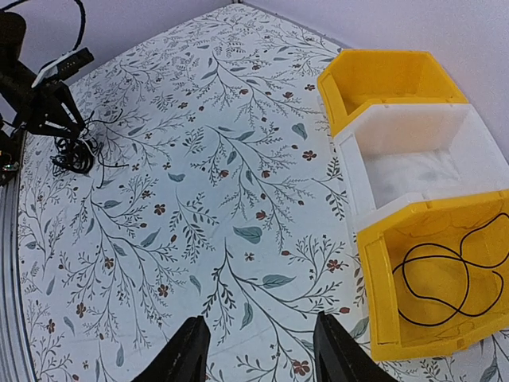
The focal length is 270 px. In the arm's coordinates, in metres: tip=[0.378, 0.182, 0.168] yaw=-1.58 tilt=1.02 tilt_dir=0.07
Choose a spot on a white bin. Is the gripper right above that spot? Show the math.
White bin: at (406, 154)
Going straight down, the gripper lands at: (281, 338)
Gap right in the picture ≈ 0.175 m
Gap up in the picture ≈ 0.196 m
Picture right, in the arm's axes = (cos(yaw), sin(yaw)) = (cos(-1.58), sin(-1.58)) = (-0.009, -1.000)
Picture up, in the arm's axes = (-sin(yaw), cos(yaw)) = (1.000, -0.009)
Move = gap right × picture right + gap up × picture up = 0.175 × (-0.009, -1.000) + 0.196 × (1.000, -0.009) = (0.194, -0.177) m
Target = tip + move = (0.378, 0.182) + (0.194, -0.177) = (0.572, 0.005) m
Distance to move = √(0.194² + (-0.177)²) = 0.263 m
Lined up (within 0.02 m)? 0.263 ≥ 0.02, so no
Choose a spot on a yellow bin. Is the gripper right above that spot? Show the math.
Yellow bin: at (361, 79)
Going straight down, the gripper lands at: (281, 338)
Gap right in the picture ≈ 0.144 m
Gap up in the picture ≈ 0.319 m
Picture right, in the arm's axes = (cos(yaw), sin(yaw)) = (cos(-1.58), sin(-1.58)) = (-0.009, -1.000)
Picture up, in the arm's axes = (-sin(yaw), cos(yaw)) = (1.000, -0.009)
Move = gap right × picture right + gap up × picture up = 0.144 × (-0.009, -1.000) + 0.319 × (1.000, -0.009) = (0.318, -0.147) m
Target = tip + move = (0.378, 0.182) + (0.318, -0.147) = (0.696, 0.035) m
Distance to move = √(0.318² + (-0.147)²) = 0.350 m
Lined up (within 0.02 m)? 0.350 ≥ 0.02, so no
